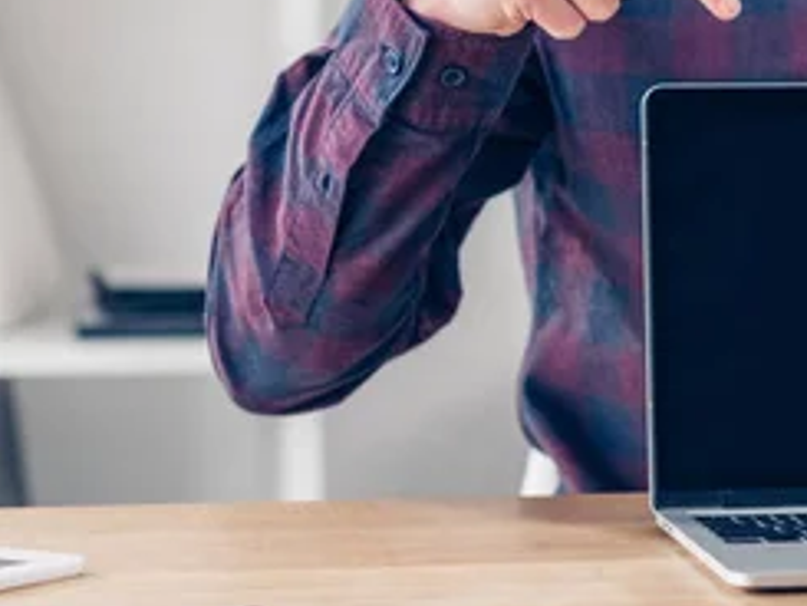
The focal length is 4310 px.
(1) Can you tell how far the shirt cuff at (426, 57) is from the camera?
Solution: approx. 2.194 metres
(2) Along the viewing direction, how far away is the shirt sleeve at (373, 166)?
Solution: approx. 2.245 metres
